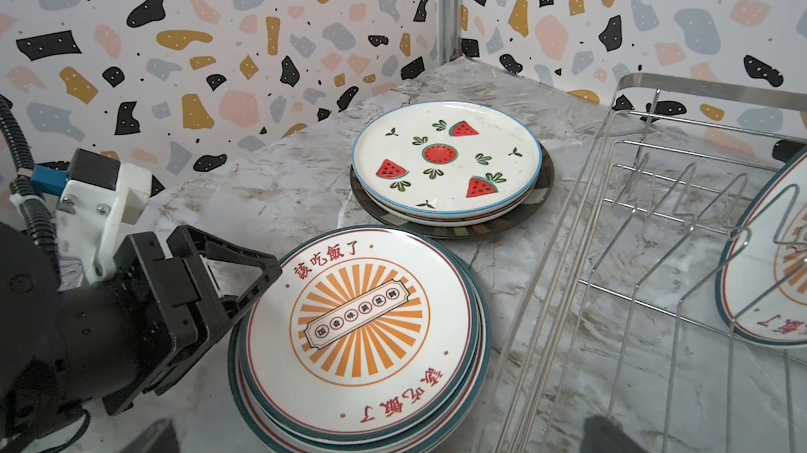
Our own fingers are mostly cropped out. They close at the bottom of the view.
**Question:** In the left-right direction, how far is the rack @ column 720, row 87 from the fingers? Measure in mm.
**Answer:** right by 305 mm

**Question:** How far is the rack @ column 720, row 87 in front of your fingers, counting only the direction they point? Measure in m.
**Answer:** 0.300 m

